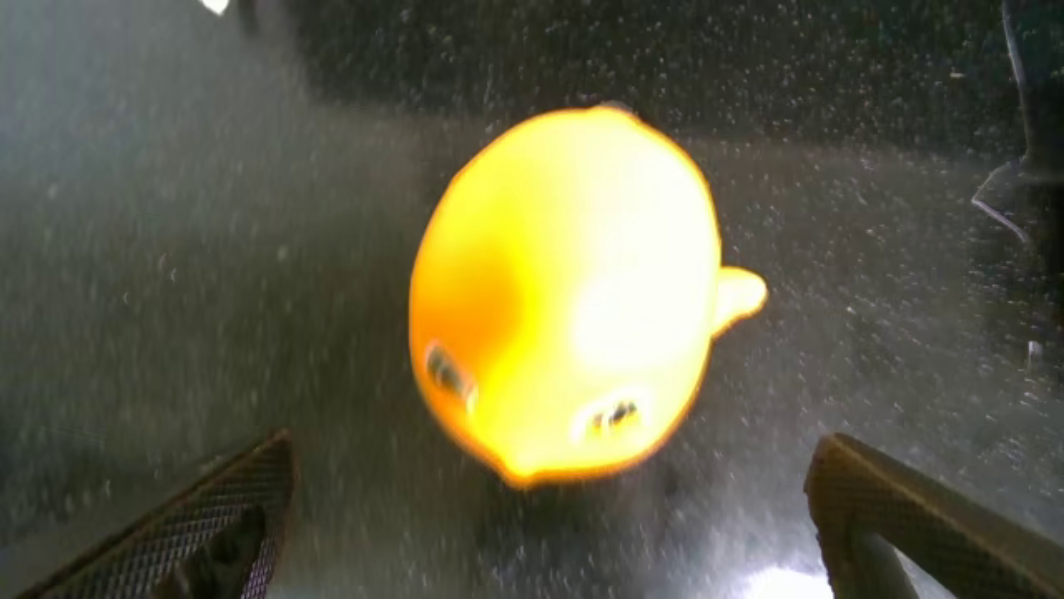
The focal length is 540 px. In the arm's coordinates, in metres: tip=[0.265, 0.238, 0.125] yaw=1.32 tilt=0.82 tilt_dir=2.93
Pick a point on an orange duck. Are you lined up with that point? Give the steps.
Orange duck: pixel (566, 316)
Where the gripper would land, going straight down: (551, 499)
Gap right in the picture: about 0.009 m
Gap up in the picture: about 0.027 m
Picture right, in the arm's axes = (cos(yaw), sin(yaw)) = (cos(1.32), sin(1.32)) = (0.248, 0.969)
Picture up, in the arm's axes = (-sin(yaw), cos(yaw)) = (-0.969, 0.248)
Move = gap right * picture right + gap up * picture up = 0.009 * (0.248, 0.969) + 0.027 * (-0.969, 0.248) = (-0.024, 0.015) m
New position = tip + move = (0.265, 0.238) + (-0.024, 0.015) = (0.241, 0.253) m
Length of the move = sqrt((-0.024)^2 + 0.015^2) = 0.028 m
Lined up (within 0.02 m)? 0.028 >= 0.02, so no
